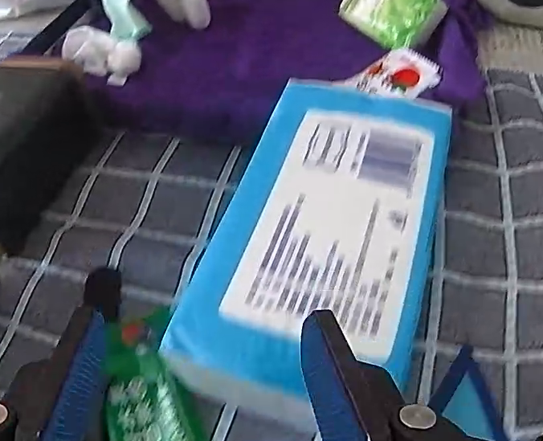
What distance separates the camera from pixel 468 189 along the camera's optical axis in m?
0.27

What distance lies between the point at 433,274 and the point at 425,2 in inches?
7.71

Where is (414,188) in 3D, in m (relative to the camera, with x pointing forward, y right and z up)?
(0.205, 0.061, 0.013)

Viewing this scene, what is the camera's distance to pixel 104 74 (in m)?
0.36

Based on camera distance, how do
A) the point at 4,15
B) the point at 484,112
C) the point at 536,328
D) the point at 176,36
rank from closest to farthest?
the point at 536,328 → the point at 484,112 → the point at 176,36 → the point at 4,15

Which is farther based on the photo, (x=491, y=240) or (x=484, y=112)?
(x=484, y=112)

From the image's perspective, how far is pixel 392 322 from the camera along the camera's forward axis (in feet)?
0.56

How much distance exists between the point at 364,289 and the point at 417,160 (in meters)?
0.07

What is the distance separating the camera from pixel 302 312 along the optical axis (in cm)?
17.5

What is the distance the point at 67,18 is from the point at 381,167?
334 millimetres

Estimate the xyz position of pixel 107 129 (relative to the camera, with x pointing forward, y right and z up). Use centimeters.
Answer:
(32.9, -11.4, 6.3)

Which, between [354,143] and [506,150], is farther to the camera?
[506,150]

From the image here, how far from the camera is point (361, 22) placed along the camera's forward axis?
353mm

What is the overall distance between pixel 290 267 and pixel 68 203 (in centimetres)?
17.2

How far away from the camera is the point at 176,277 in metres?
0.25

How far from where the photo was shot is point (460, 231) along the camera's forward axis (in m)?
0.26

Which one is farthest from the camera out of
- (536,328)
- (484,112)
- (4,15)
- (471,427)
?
(4,15)

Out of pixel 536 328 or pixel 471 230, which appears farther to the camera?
pixel 471 230

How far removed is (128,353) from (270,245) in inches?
3.53

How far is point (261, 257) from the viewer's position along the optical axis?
19.0 centimetres

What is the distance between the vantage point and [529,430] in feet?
0.60

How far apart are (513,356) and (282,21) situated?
0.31 meters

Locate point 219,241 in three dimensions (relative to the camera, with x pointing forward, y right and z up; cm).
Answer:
(19.8, -2.1, -0.8)
